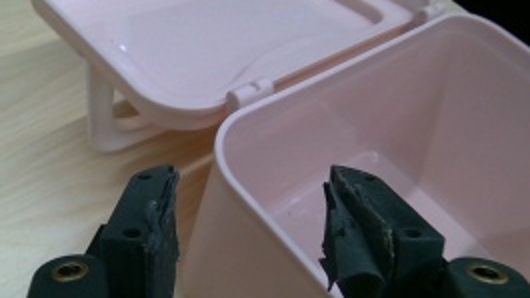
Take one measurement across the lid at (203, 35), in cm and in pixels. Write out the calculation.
Physical span ≈ 18.1 cm
Opposite edges: (61, 35), (395, 35)
Apparent span = 395 − 61 = 334 px
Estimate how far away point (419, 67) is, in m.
0.271
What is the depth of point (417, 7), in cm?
27.8
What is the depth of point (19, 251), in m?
0.251
